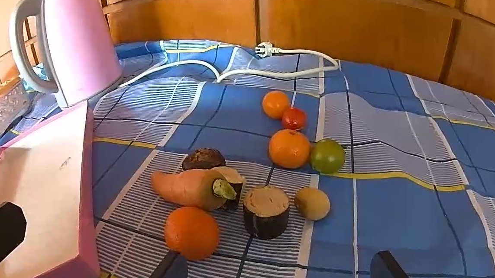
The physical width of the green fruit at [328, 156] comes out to 3.3 centimetres.
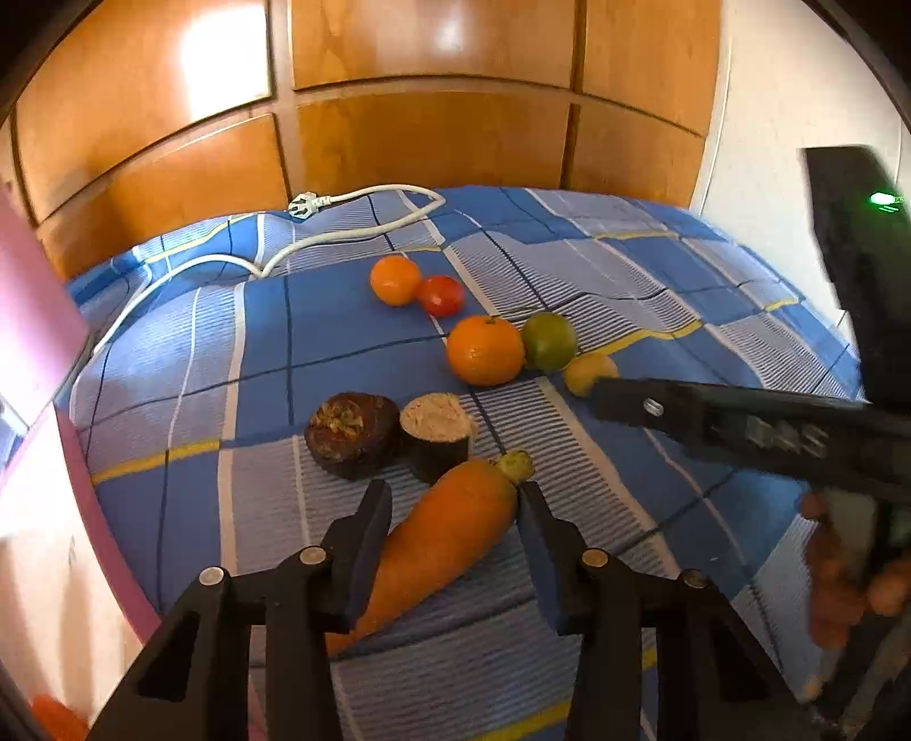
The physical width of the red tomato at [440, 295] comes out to 3.1 centimetres.
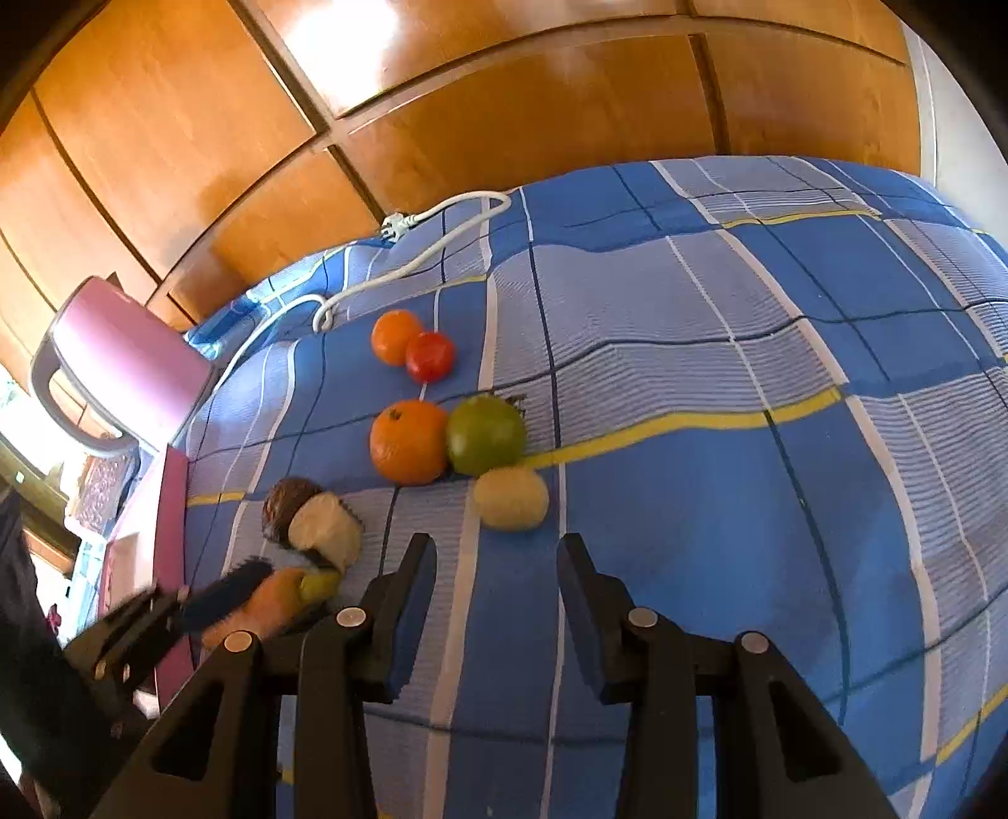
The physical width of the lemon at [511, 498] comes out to 2.8 centimetres.
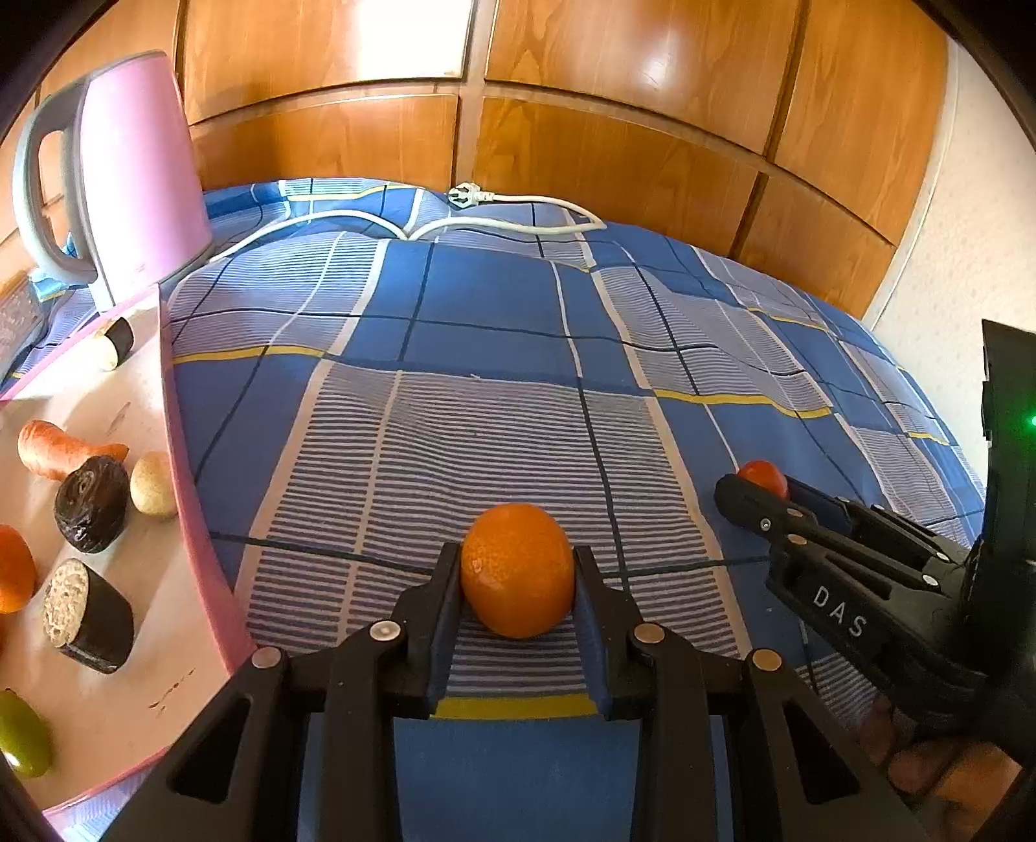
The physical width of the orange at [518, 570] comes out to 3.2 centimetres.
